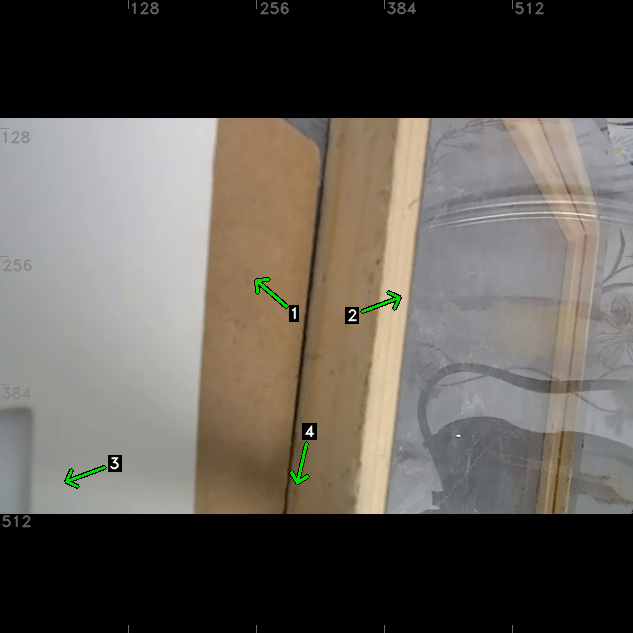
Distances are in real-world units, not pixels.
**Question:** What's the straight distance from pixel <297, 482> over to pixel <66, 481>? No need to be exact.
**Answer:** 5 cm.

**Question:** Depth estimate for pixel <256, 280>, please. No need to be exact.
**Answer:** 9 cm.

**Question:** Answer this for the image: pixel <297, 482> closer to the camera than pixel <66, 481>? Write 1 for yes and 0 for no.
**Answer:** 0

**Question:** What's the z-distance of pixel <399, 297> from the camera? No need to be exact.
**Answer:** 10 cm.

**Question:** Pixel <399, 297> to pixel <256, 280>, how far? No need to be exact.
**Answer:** 3 cm.

